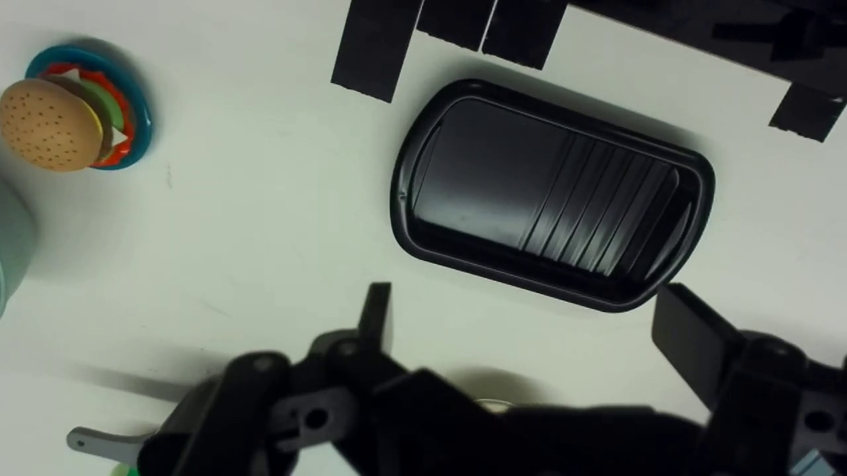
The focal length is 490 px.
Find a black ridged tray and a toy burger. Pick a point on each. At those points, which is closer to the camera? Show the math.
Black ridged tray: pixel (548, 198), depth ≈ 41.7 cm
Toy burger: pixel (59, 125), depth ≈ 34.8 cm
Compare the depths: 34.8 < 41.7
Closer: toy burger
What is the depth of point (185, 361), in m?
0.508
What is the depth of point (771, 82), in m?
0.381
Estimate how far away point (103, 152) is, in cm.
38.2
